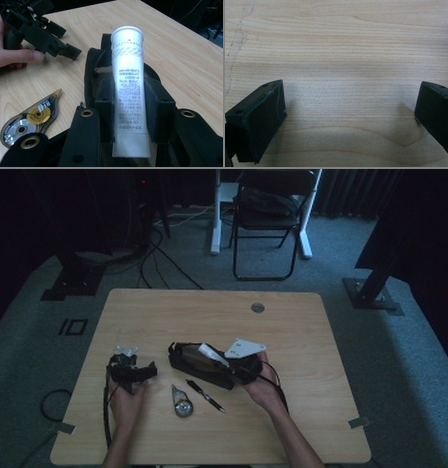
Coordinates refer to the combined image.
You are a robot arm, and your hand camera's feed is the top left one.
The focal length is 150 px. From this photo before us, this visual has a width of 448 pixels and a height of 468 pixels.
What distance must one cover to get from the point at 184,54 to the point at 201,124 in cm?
32.9

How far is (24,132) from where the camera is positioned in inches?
7.64

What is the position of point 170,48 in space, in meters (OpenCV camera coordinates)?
(0.141, -0.083, 0.361)

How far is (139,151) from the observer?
8.4 centimetres

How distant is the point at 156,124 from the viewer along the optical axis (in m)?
0.077

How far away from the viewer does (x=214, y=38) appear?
1430mm

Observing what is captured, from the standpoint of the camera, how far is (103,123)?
0.251ft

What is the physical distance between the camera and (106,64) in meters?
0.262

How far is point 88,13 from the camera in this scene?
1.462 feet

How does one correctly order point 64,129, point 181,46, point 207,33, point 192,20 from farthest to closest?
point 207,33 → point 192,20 → point 181,46 → point 64,129

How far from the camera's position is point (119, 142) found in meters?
0.086

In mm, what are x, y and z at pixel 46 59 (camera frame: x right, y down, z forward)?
(-131, -48, 305)

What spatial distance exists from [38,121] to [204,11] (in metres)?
1.605

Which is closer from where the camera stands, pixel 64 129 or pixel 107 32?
pixel 64 129

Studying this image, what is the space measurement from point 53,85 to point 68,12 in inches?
10.82

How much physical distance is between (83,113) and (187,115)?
0.050 meters

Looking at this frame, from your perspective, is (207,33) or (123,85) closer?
(123,85)
